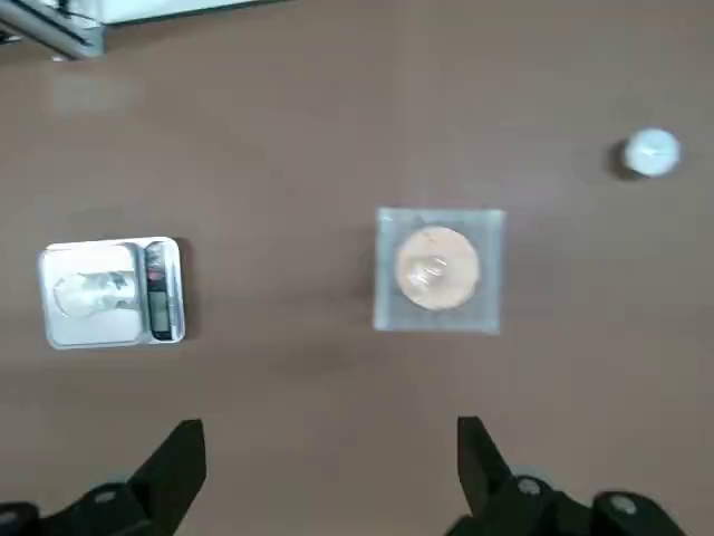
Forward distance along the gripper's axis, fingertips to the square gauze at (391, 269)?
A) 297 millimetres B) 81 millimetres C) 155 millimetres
A
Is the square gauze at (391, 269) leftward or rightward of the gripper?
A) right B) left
A
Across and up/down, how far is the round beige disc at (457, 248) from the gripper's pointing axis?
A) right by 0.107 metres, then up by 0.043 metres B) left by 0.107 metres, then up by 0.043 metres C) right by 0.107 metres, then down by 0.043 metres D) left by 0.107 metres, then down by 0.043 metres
A
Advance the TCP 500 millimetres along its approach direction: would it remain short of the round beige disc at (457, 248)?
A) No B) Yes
A
